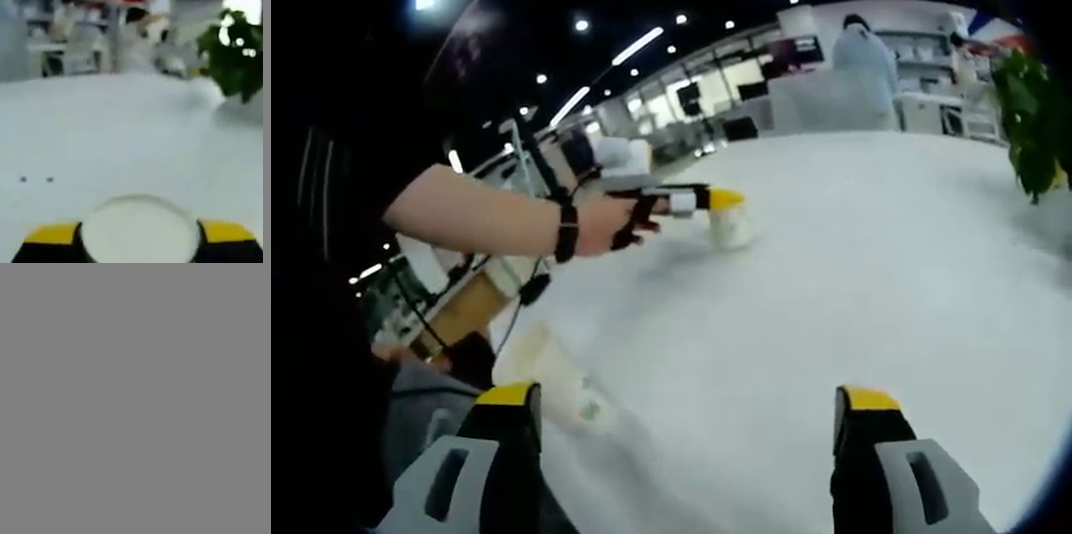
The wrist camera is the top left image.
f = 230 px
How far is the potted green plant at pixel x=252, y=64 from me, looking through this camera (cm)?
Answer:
48.6
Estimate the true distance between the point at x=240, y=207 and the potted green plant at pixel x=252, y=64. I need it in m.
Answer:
0.383
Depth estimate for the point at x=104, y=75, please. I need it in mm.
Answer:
966
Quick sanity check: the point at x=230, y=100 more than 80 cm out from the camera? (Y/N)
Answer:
N
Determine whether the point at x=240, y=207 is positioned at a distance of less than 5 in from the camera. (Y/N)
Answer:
N
